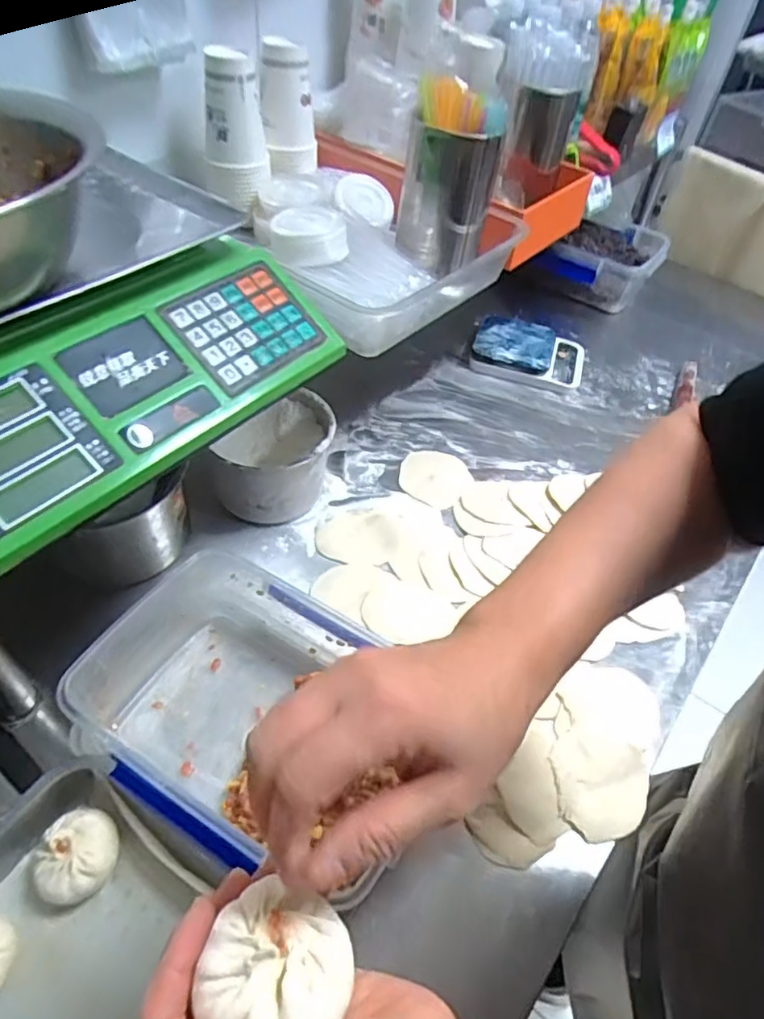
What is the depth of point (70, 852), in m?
0.473
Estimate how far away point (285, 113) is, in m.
0.698
